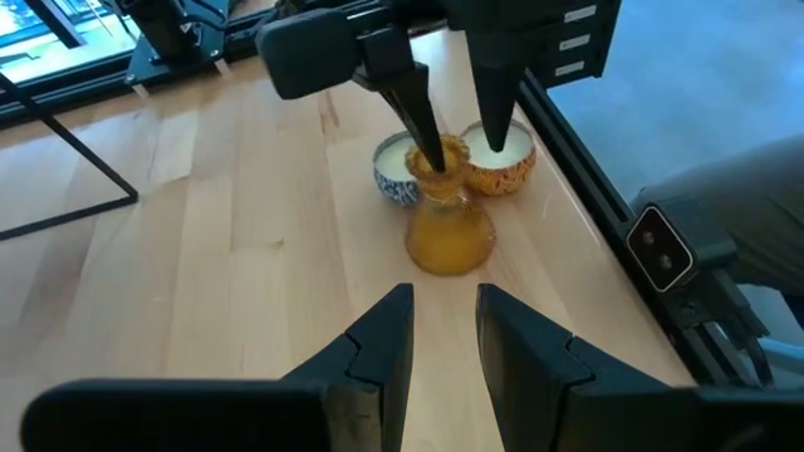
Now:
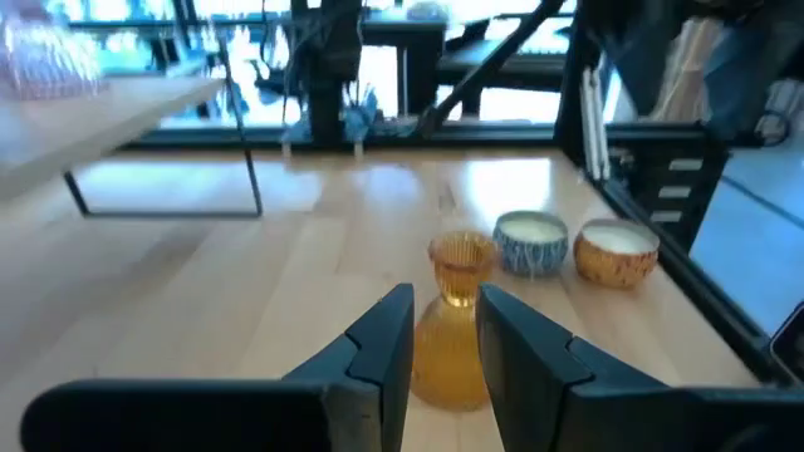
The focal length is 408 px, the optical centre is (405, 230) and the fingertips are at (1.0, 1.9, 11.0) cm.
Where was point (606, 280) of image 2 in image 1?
[489, 192]
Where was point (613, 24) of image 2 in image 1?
out of view
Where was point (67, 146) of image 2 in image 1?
out of view
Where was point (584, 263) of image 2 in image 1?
[467, 178]
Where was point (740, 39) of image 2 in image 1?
out of view
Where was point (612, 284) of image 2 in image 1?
[495, 193]
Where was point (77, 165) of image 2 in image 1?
out of view
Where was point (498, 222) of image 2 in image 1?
[375, 159]
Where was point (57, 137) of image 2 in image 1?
out of view
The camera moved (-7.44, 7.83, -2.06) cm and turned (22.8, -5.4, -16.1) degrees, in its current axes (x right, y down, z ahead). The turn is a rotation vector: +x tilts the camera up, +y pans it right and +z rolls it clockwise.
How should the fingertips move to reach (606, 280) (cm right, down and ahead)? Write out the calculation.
Same point in image 1: (489, 192)
Lens distortion: small
Without the rotation = (489, 192) rotated by (-22.8, 5.4, 16.1) degrees = (520, 391)
Parallax in y = 391 − 280 = 111 px
Pixels from centre = 391 − 230 = 161 px
Depth = (focal length × move down − pixels from centre × move ahead) / parallax = (408 × 7.83 − 161 × (-2.06)) / 111 = (3194.64 − (-331.66)) / 111 = 3526.3 / 111 = 31.8 cm
Right of the camera = (x − centre x) × depth / focal length = (606 − 405) × 31.8 / 408 = 15.7 cm
Down from the camera = (y − centre y) × depth / focal length = (280 − 230) × 31.8 / 408 = 3.9 cm
From the fingertips = (right, down, depth) − fingertips = (15.7, 3.9, 31.8) − (1.0, 1.9, 11.0) = (14.7, 2.0, 20.8) cm
Between the fingers? no
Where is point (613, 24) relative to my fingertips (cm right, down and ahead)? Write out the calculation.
Same point in image 1: out of view, so can't triangulate
Depth by eye ≈ 21.0 cm
Right of the camera = (x − centre x) × depth / focal length = (613 − 405) × 21.0 / 408 = 10.7 cm
Down from the camera = (y − centre y) × depth / focal length = (24 − 230) × 21.0 / 408 = -10.6 cm
From the fingertips = (right, down, depth) − fingertips = (10.7, -10.6, 21.0) − (1.0, 1.9, 11.0) = (9.7, -12.5, 10.0) cm
Between the fingers? no
